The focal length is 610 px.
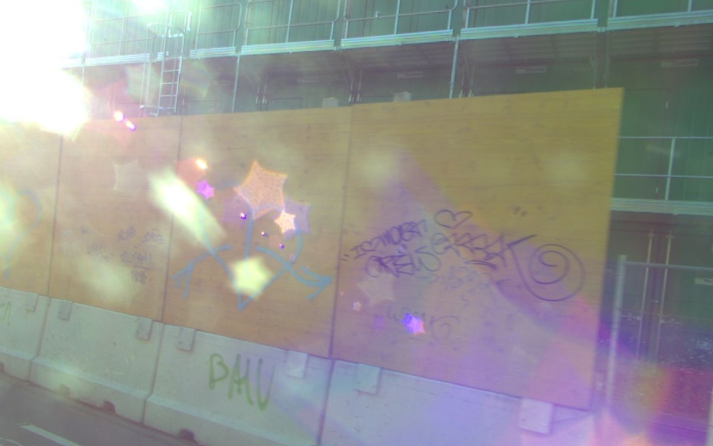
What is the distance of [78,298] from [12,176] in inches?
79.7

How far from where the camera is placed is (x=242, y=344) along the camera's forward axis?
17.8ft

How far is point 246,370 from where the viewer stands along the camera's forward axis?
531 centimetres

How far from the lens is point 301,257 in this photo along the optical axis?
17.1 ft

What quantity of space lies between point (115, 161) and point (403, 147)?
3526 millimetres

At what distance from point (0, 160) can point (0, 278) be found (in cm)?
148

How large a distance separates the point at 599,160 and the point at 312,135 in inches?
90.3

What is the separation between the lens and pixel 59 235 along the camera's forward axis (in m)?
7.00

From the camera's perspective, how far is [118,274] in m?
6.42

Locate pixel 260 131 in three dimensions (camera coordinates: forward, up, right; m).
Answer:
(5.55, 0.79, -0.87)

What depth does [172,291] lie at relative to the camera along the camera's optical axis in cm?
594

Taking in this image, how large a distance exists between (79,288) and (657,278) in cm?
926

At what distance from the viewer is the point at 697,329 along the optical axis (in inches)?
411

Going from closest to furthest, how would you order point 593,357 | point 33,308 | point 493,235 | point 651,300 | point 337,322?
point 593,357 < point 493,235 < point 337,322 < point 33,308 < point 651,300

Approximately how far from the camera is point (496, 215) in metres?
4.41

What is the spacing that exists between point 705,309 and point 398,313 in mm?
7968

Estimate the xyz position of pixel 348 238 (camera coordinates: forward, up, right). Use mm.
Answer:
(4983, -122, -73)

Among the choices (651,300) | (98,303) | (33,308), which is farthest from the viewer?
(651,300)

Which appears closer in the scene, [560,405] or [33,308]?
[560,405]

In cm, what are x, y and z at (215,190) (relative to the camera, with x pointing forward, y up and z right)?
(579, 30, -135)

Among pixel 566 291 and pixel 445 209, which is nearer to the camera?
pixel 566 291

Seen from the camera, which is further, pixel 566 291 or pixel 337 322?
pixel 337 322

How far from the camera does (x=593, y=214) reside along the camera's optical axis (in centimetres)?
411
